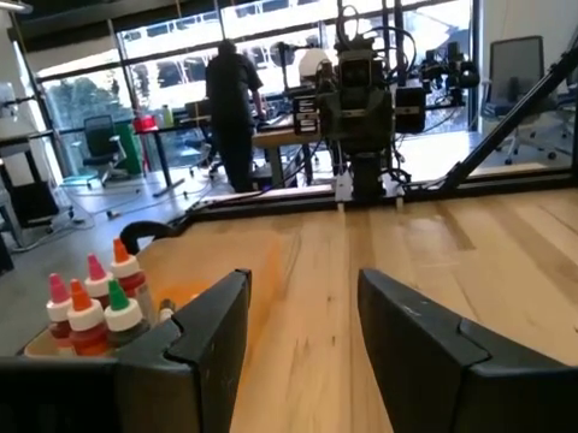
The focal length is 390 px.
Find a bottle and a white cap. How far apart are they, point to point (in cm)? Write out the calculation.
Bottle: at (87, 313), depth ~ 31.1 cm
White cap: at (124, 319), depth ~ 30.6 cm
Offset across the image ~ 3.2 cm
Depth offset = 31.1 - 30.6 = 0.5 cm
Straight-line distance = sqrt(offset across the image**2 + depth offset**2) = sqrt(3.2**2 + 0.5**2) = 3.2 cm
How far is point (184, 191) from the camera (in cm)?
439.8
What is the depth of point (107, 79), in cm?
467.8
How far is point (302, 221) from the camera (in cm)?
71.4
